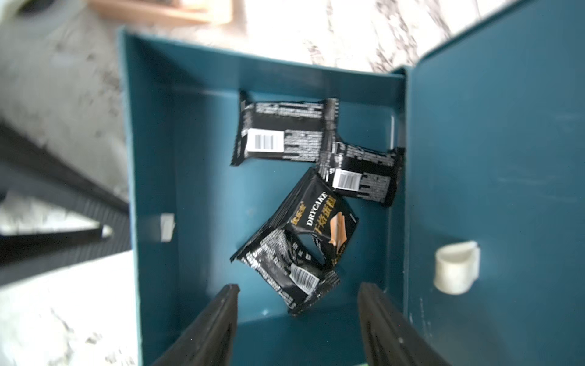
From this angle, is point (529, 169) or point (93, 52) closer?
point (529, 169)

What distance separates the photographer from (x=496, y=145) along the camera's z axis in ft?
0.265

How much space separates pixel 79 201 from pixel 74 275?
0.091 m

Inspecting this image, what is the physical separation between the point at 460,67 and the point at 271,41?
0.135m

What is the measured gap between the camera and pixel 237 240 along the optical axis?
0.171 m

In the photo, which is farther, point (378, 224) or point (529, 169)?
point (378, 224)

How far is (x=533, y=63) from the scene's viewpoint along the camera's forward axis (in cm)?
7.0

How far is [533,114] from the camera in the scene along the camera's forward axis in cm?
7.0

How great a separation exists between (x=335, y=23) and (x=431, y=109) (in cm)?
12.9

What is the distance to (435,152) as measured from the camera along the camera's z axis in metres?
0.105

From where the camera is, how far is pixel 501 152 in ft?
0.259

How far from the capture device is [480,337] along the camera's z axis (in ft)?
0.295

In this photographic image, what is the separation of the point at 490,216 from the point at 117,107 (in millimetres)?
219

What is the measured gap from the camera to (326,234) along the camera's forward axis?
16.0 centimetres

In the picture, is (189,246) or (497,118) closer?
(497,118)

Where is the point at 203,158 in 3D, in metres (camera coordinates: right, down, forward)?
(-0.071, -0.017, 0.159)

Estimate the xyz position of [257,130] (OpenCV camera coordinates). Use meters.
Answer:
(-0.028, -0.036, 0.155)

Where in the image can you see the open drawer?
[151,158]
